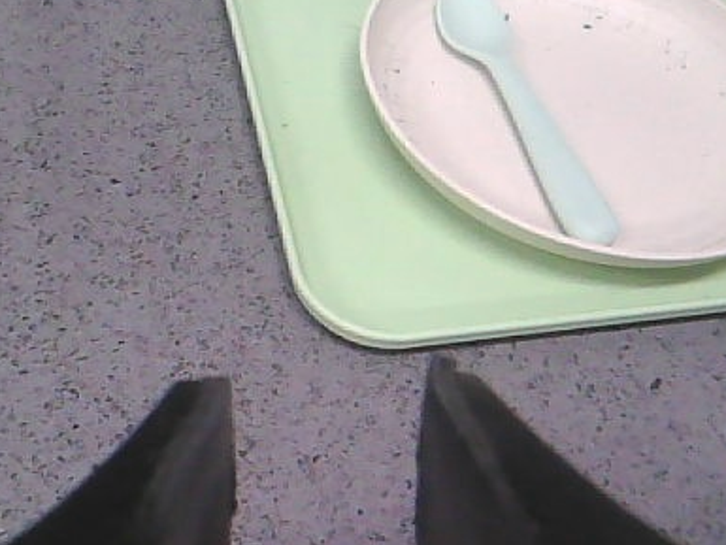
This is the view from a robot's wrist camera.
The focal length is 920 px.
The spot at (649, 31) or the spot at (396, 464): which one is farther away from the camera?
spot at (649, 31)

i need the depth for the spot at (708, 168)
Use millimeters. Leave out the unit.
405

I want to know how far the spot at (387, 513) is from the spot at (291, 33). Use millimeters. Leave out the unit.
230

